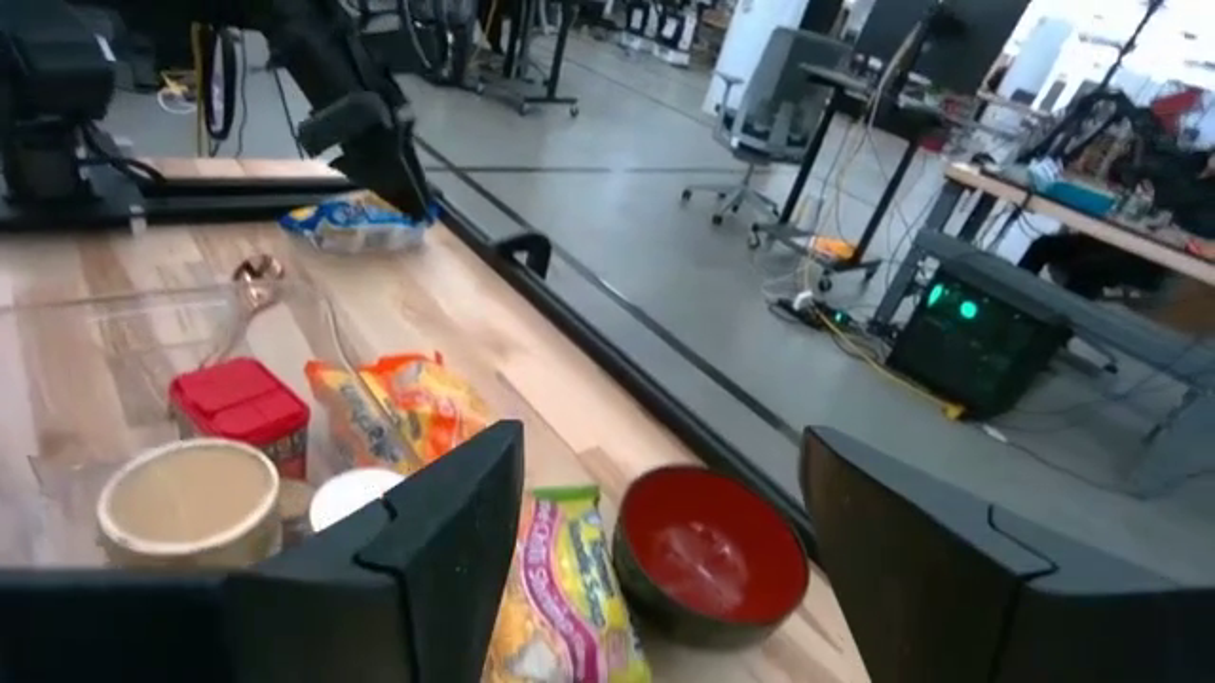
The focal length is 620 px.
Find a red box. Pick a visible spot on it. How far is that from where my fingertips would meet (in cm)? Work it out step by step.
Where the fingertips would meet: at (667, 450), depth ≈ 10.9 cm
Red box: at (234, 405), depth ≈ 32.1 cm
Ahead = object depth - fingertip depth = 32.1 - 10.9 = 21.2 cm
Right of the fingertips ≈ -20.5 cm
Down from the fingertips ≈ 1.3 cm
Distance = √(ahead² + right² + down²) = √(21.2² + (-20.5)² + 1.3²) = 29.5 cm
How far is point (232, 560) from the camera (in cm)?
22.8
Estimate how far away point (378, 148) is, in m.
0.435
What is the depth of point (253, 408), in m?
0.322
